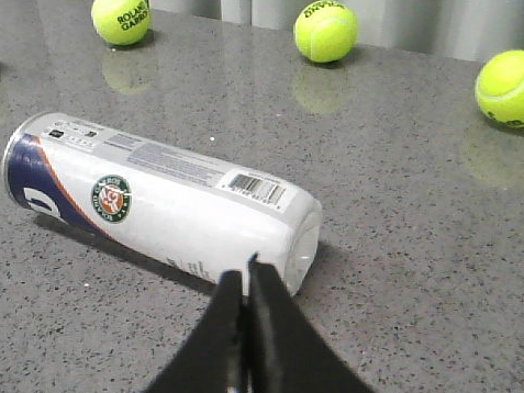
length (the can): 21.4 centimetres
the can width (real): 7.0 centimetres
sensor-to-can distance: 30.9 centimetres
